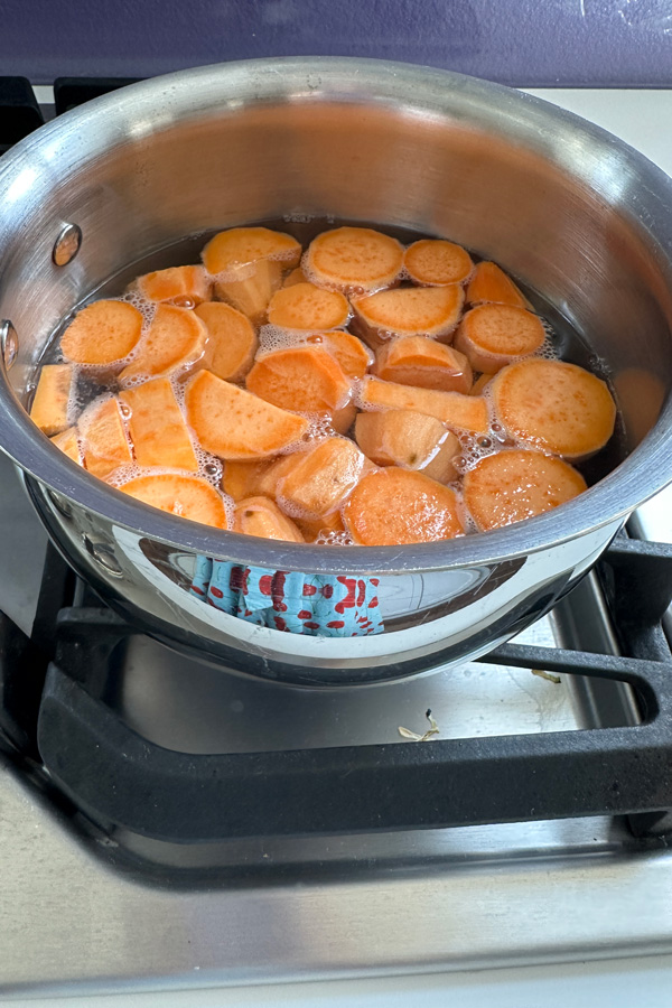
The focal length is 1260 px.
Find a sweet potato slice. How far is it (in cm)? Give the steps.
Pixel: (554, 407)
Edge pixels: (493, 381), (613, 430)
Size in pixels = sqrt((613 - 493)^2 + (430 - 381)^2) = 130 px
Actual size ≈ 4.5 cm
Depth = focal length * actual size / size in pixels = 1260 * 4.5 / 130 = 43.6 cm
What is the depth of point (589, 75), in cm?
58.8
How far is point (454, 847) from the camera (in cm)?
39.5
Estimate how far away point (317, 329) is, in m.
0.461
